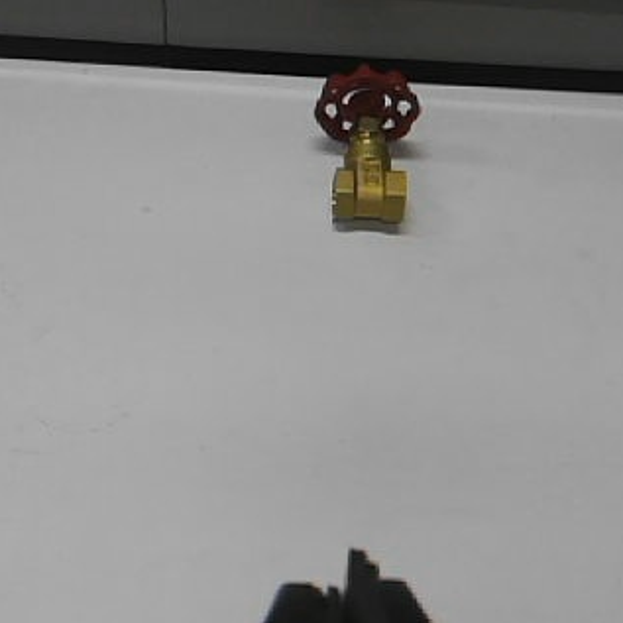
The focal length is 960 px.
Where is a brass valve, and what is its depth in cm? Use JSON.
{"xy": [366, 109], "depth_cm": 48.1}
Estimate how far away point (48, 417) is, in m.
0.388
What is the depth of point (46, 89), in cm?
51.6
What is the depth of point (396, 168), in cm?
49.8
